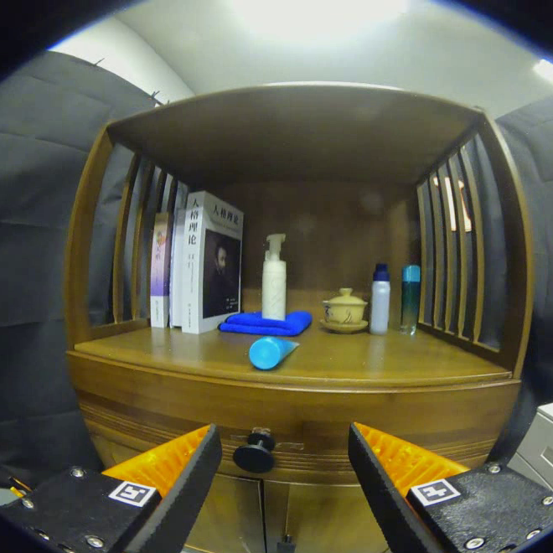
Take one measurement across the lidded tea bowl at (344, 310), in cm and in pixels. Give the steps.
Physical size ≈ 7.0 cm
Opposite edges: (324, 311), (365, 309)
Size in pixels = sqrt((365 - 324)^2 + (311 - 309)^2) = 41 px
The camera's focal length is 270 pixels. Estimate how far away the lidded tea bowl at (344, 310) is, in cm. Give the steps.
Depth = focal length * physical size / size in pixels = 270 * 7.0 / 41 = 46.1 cm
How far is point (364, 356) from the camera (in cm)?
31.9
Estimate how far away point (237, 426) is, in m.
0.25
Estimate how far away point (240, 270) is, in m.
0.58
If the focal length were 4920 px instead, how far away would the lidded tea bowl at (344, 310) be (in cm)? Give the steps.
Depth = focal length * physical size / size in pixels = 4920 * 7.0 / 41 = 840.0 cm
